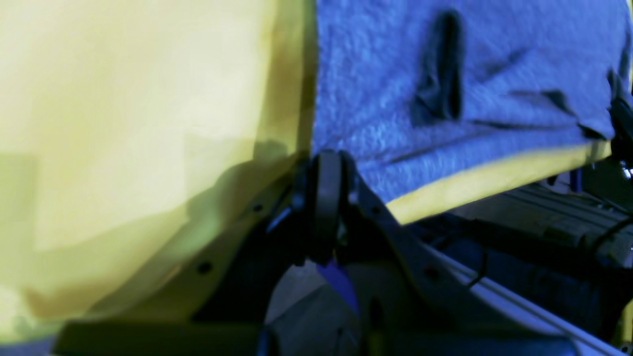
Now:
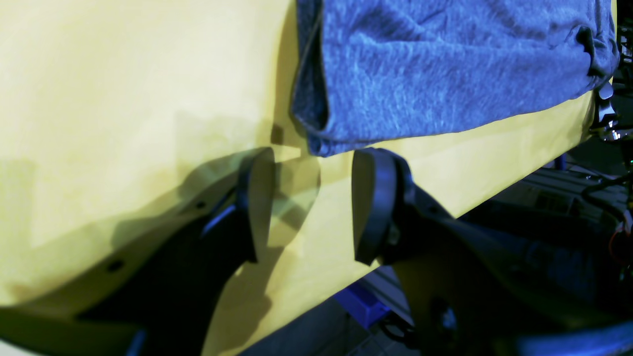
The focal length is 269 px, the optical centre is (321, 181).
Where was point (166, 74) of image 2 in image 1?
out of view
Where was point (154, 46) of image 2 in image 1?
out of view
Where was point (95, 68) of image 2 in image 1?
out of view
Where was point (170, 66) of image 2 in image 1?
out of view
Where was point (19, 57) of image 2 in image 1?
out of view
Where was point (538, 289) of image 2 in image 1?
on the gripper
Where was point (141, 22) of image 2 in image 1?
out of view
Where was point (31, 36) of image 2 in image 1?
out of view
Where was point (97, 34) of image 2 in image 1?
out of view
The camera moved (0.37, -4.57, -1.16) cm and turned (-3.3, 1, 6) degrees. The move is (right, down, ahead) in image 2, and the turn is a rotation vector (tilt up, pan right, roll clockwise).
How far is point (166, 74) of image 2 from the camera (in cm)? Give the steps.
Same point in image 1: out of view, so can't triangulate
Depth ~ 8.4 cm
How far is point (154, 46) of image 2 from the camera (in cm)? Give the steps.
Same point in image 1: out of view, so can't triangulate
Depth ~ 8.0 cm
